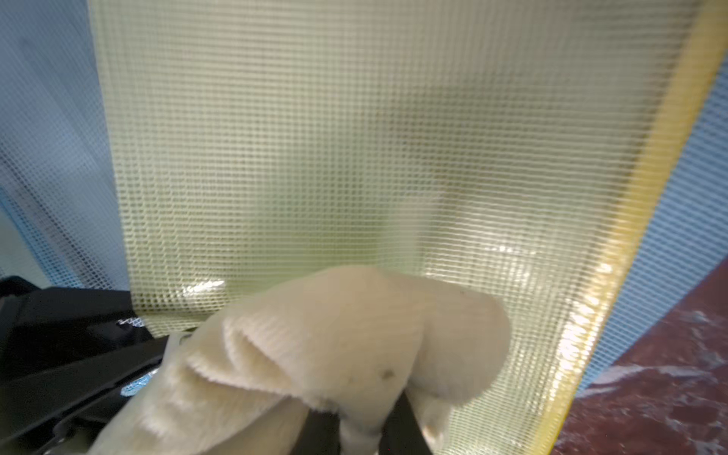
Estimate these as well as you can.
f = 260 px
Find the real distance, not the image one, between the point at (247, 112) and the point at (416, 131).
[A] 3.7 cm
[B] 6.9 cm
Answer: B
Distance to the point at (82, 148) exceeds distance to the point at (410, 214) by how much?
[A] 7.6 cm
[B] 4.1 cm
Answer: B
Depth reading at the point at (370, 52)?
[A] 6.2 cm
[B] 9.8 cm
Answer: B
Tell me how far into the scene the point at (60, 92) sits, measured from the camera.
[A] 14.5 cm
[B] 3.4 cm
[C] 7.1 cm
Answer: A
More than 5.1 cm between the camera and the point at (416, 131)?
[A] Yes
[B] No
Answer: A
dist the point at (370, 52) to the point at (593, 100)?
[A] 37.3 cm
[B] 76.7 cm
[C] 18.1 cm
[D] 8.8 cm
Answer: D
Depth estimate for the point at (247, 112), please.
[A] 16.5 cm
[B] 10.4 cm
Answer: B
